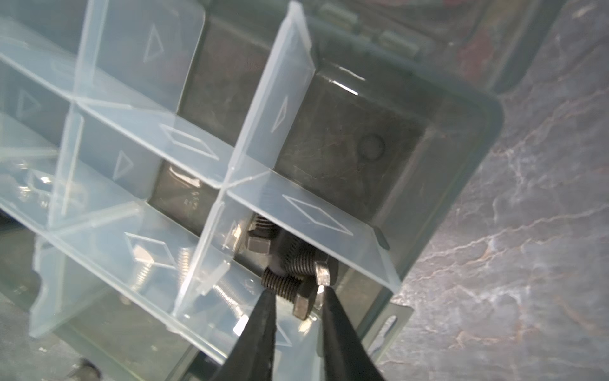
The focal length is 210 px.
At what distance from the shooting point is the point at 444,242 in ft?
0.40

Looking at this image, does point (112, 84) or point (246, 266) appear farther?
point (246, 266)

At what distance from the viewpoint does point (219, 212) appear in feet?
0.27

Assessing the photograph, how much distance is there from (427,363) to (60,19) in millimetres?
295

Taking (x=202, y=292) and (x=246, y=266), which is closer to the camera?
(x=202, y=292)

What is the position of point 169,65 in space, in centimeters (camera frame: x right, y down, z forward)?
(-7.2, -6.0, 11.8)

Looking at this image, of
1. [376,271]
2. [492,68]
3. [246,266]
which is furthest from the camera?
[246,266]

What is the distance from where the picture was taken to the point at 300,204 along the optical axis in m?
0.10

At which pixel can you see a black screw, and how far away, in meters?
[302,305], 0.117 meters

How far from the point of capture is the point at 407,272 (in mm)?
77

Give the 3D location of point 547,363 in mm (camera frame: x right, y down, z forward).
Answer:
(140, 96, 120)

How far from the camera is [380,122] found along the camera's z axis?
0.12 m

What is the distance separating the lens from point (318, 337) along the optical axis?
12.2cm

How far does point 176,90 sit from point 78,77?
5.0 centimetres

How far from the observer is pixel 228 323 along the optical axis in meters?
0.10

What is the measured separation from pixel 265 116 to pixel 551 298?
0.17m

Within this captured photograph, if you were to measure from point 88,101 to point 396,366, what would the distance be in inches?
8.47

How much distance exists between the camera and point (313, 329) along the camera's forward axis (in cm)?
12.5
